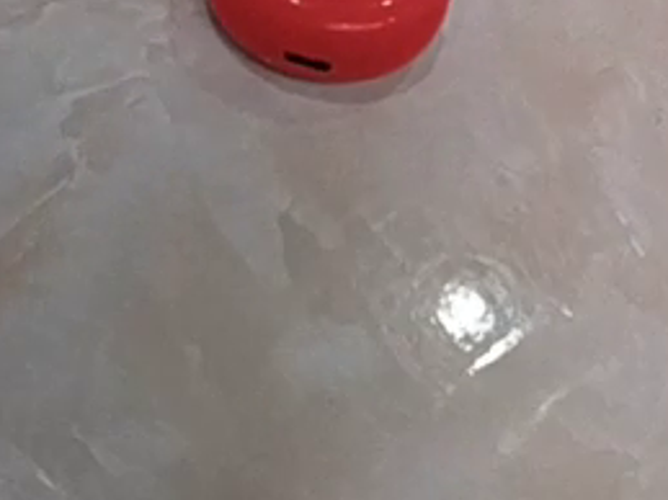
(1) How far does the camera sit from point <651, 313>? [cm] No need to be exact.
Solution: 17 cm
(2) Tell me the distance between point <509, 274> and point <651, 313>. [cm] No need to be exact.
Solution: 3 cm
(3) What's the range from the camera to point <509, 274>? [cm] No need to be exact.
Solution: 17 cm
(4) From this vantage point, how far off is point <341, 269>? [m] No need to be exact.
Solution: 0.16 m
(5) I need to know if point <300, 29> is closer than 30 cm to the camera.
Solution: yep
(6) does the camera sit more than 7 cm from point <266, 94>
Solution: yep
